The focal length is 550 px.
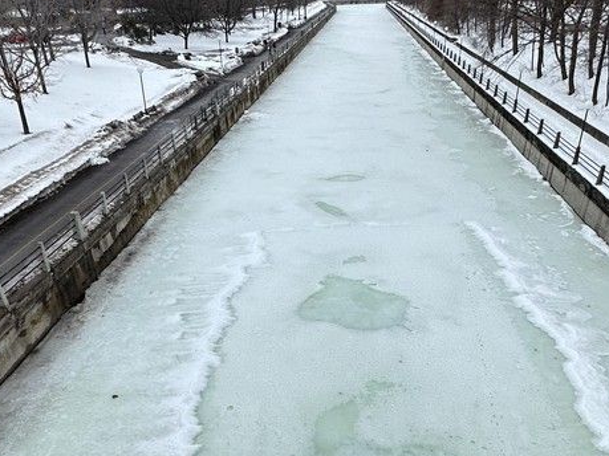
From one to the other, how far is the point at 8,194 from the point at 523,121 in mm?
22019

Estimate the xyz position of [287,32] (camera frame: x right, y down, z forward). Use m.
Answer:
(-1.85, -23.07, 73.54)

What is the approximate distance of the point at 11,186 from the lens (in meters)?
20.5

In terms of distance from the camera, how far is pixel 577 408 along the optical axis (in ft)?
30.7

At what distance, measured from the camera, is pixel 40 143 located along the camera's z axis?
2551 cm

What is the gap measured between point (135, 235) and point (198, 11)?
1897 inches

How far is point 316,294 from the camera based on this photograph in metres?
13.8

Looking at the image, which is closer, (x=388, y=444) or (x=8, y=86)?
(x=388, y=444)

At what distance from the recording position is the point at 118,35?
64841 millimetres

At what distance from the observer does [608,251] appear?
1590 cm

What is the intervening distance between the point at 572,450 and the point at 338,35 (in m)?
80.2

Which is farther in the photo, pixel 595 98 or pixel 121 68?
pixel 121 68

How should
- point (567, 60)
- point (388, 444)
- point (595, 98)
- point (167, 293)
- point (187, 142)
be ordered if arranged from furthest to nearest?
point (567, 60) → point (595, 98) → point (187, 142) → point (167, 293) → point (388, 444)

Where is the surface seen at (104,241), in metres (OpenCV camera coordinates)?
(-5.46, 0.54, 15.57)

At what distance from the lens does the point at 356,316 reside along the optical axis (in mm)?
12698

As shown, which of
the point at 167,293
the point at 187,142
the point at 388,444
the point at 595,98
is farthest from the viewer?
the point at 595,98

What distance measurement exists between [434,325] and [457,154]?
14971mm

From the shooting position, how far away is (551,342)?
11.4 metres

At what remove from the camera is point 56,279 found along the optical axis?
13.0m

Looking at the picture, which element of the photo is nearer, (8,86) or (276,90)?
(8,86)

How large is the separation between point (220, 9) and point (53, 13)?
33655 mm

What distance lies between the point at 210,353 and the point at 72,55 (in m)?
42.5

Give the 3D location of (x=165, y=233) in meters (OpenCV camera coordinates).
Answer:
(-4.37, 0.37, 17.90)
